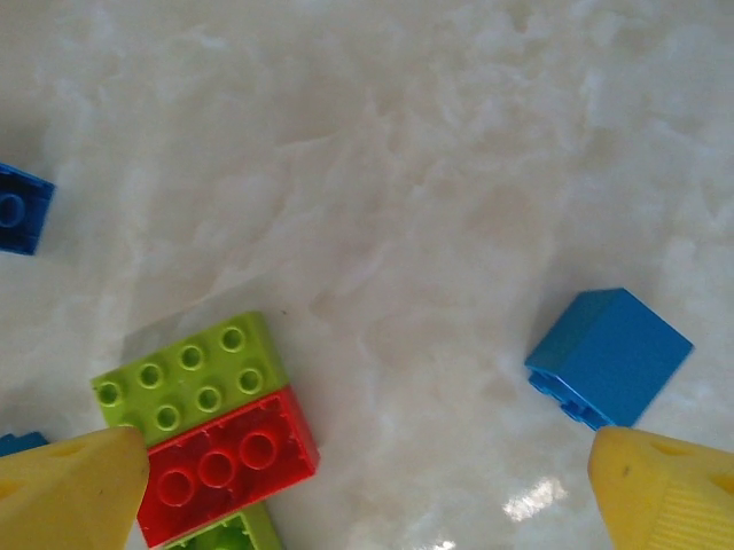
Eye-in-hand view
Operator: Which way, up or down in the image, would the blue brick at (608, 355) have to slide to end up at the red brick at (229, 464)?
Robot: Down
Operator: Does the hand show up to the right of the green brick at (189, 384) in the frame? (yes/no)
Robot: Yes
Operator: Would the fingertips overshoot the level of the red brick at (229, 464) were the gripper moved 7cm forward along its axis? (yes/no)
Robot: Yes
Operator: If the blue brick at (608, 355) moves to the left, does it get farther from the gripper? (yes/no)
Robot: No
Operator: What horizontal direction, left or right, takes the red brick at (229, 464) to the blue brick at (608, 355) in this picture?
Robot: Right
